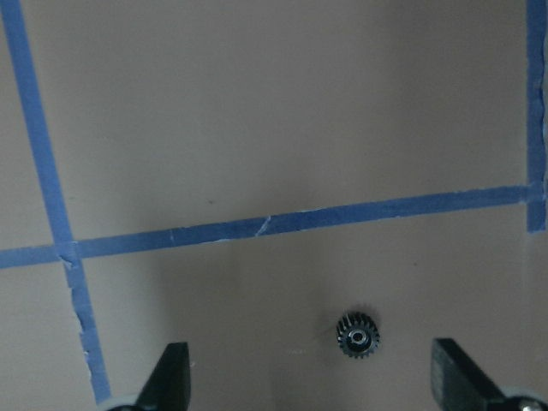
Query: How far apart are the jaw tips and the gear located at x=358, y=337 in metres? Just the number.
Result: 0.060
